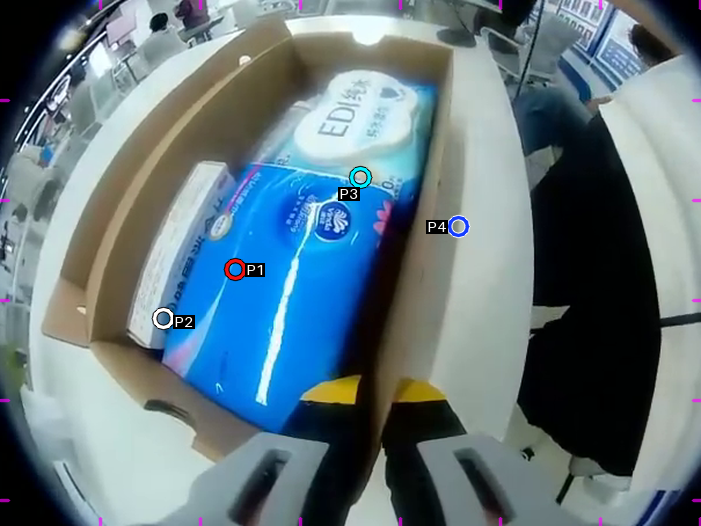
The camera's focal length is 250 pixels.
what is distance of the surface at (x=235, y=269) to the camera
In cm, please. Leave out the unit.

10.9

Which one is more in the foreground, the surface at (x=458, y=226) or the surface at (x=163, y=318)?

surface at (x=163, y=318)

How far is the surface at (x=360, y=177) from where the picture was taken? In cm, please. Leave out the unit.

13.1

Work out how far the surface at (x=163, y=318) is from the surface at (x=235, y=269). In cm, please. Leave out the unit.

5.6

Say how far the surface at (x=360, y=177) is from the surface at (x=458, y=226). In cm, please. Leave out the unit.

9.3

